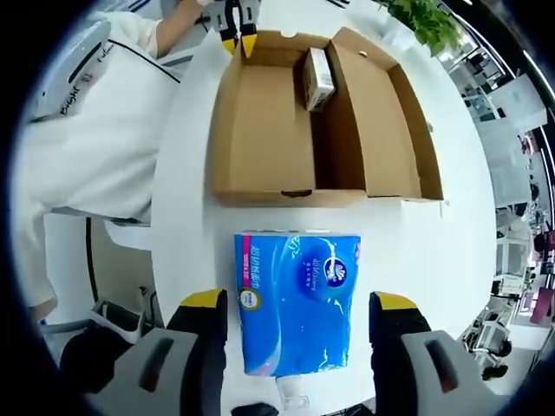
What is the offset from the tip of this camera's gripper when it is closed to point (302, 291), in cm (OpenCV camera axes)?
(-0.4, 0.2, -0.6)

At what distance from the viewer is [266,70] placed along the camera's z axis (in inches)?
10.91

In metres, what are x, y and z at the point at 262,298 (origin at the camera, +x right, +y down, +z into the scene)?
(-0.021, 0.062, 0.118)

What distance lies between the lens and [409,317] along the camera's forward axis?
64 mm

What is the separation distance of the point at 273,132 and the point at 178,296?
0.289m

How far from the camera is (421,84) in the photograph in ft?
1.330

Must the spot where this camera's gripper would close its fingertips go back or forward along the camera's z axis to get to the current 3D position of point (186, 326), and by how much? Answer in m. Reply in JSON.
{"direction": "back", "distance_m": 0.069}

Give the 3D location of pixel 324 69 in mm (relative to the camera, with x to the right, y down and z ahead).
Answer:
(52, -226, 224)

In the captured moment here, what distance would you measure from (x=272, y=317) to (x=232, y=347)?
18.1 centimetres

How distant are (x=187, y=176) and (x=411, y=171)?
13.32 inches

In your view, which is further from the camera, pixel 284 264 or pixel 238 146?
pixel 238 146

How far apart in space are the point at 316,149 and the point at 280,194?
143 mm

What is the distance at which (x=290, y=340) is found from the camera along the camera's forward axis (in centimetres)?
11.7

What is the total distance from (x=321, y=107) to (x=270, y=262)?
26.0 cm

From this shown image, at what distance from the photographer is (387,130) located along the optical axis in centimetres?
22.0

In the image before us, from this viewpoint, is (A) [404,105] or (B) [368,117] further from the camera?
(A) [404,105]

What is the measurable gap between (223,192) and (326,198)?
104 mm

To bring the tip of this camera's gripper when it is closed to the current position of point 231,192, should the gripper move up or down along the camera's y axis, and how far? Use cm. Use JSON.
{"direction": "up", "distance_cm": 7.2}

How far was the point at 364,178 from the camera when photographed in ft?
0.594

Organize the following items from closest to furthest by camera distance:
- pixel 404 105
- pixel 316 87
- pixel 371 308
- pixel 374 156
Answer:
pixel 371 308, pixel 374 156, pixel 316 87, pixel 404 105

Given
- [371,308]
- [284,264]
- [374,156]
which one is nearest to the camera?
[371,308]

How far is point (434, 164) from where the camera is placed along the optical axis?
0.732 feet

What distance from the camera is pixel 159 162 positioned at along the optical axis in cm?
22.5

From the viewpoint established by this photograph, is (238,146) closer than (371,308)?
No

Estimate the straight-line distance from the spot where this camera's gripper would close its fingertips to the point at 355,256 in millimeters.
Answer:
43

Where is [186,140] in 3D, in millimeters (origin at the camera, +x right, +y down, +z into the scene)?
(-167, -111, 237)

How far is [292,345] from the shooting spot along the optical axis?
11.7cm
